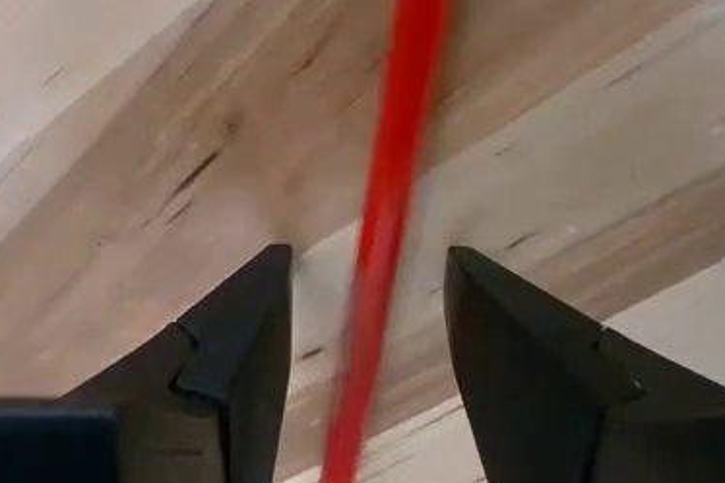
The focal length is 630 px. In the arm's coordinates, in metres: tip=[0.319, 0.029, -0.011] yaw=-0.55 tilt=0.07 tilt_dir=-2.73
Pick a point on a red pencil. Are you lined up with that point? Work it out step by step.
Red pencil: at (406, 105)
Spot straight below the gripper: (380, 276)
Error right in the image ~ 0.003 m
Error up in the image ~ 0.031 m
Image right, in the arm's axes = (cos(yaw), sin(yaw)) = (cos(-0.55), sin(-0.55)) = (0.853, -0.523)
Image up, in the arm's axes = (-sin(yaw), cos(yaw)) = (0.523, 0.853)
Move = error right * image right + error up * image up = 0.003 * (0.853, -0.523) + 0.031 * (0.523, 0.853) = (0.019, 0.025) m
Target = tip + move = (0.319, 0.029) + (0.019, 0.025) = (0.338, 0.054) m
Distance to move = sqrt(0.019**2 + 0.025**2) = 0.031 m
Lined up (within 0.02 m)? 0.031 >= 0.02, so no
